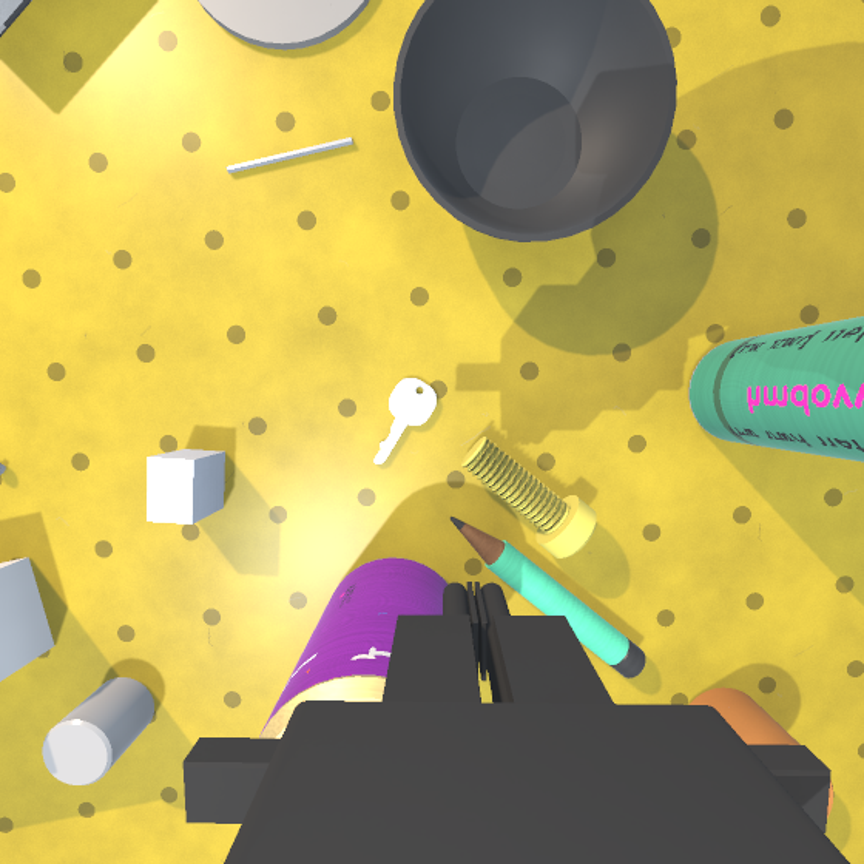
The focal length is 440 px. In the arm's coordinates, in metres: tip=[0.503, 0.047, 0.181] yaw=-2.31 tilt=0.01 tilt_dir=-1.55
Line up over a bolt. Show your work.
Bolt: pixel (534, 500)
Where the gripper would land: (455, 511)
Error right in the image ≈ 0.037 m
Error up in the image ≈ 0.011 m
Image right, in the arm's axes = (cos(yaw), sin(yaw)) = (cos(-2.31), sin(-2.31)) = (-0.674, -0.739)
Image up, in the arm's axes = (-sin(yaw), cos(yaw)) = (0.739, -0.674)
Move = error right × image right + error up × image up = 0.037 × (-0.674, -0.739) + 0.011 × (0.739, -0.674) = (-0.017, -0.035) m
Target = tip + move = (0.503, 0.047) + (-0.017, -0.035) = (0.486, 0.012) m
Distance to move = √((-0.017)² + (-0.035)²) = 0.039 m
Lined up before the move (within 0.02 m)? 0.039 ≥ 0.02, so no
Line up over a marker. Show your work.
Marker: pixel (556, 600)
Where the gripper would land: (455, 511)
Error right in the image ≈ 0.050 m
Error up in the image ≈ -0.042 m
Image right, in the arm's axes = (cos(yaw), sin(yaw)) = (cos(-2.31), sin(-2.31)) = (-0.674, -0.739)
Image up, in the arm's axes = (-sin(yaw), cos(yaw)) = (0.739, -0.674)
Move = error right × image right + error up × image up = 0.050 × (-0.674, -0.739) + (-0.042) × (0.739, -0.674) = (-0.065, -0.009) m
Target = tip + move = (0.503, 0.047) + (-0.065, -0.009) = (0.438, 0.038) m
Distance to move = √((-0.065)² + (-0.009)²) = 0.066 m
Lined up before the move (within 0.02 m)? 0.066 ≥ 0.02, so no
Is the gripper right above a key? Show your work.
Key: pixel (406, 411)
Where the gripper would land: (455, 511)
Error right in the image ≈ -0.027 m
Error up in the image ≈ 0.054 m
Image right, in the arm's axes = (cos(yaw), sin(yaw)) = (cos(-2.31), sin(-2.31)) = (-0.674, -0.739)
Image up, in the arm's axes = (-sin(yaw), cos(yaw)) = (0.739, -0.674)
Move = error right × image right + error up × image up = -0.027 × (-0.674, -0.739) + 0.054 × (0.739, -0.674) = (0.058, -0.016) m
Target = tip + move = (0.503, 0.047) + (0.058, -0.016) = (0.561, 0.031) m
Distance to move = √(0.058² + (-0.016)²) = 0.060 m
Lined up (within 0.02 m)? 0.060 ≥ 0.02, so no
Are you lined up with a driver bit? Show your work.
Driver bit: pixel (289, 155)
Where the gripper would land: (455, 511)
Error right in the image ≈ -0.086 m
Error up in the image ≈ 0.184 m
Image right, in the arm's axes = (cos(yaw), sin(yaw)) = (cos(-2.31), sin(-2.31)) = (-0.674, -0.739)
Image up, in the arm's axes = (-sin(yaw), cos(yaw)) = (0.739, -0.674)
Move = error right × image right + error up × image up = -0.086 × (-0.674, -0.739) + 0.184 × (0.739, -0.674) = (0.194, -0.060) m
Target = tip + move = (0.503, 0.047) + (0.194, -0.060) = (0.697, -0.013) m
Distance to move = √(0.194² + (-0.060)²) = 0.203 m
Lined up (within 0.02 m)? 0.203 ≥ 0.02, so no
